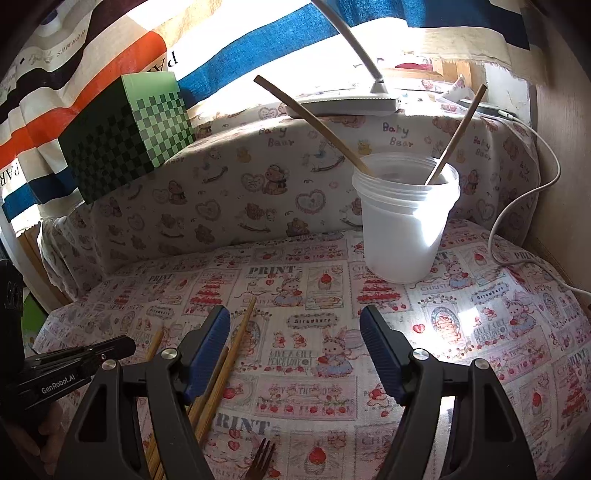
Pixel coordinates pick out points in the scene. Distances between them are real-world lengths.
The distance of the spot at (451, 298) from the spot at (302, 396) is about 15 cm.
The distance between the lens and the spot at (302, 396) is 14 cm.
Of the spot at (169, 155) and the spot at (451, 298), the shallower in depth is the spot at (451, 298).
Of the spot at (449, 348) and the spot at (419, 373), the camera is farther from the spot at (449, 348).
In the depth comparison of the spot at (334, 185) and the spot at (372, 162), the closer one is the spot at (372, 162).
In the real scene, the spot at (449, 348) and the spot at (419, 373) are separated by 11 cm, point to point.
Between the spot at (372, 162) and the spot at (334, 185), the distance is 6 cm.
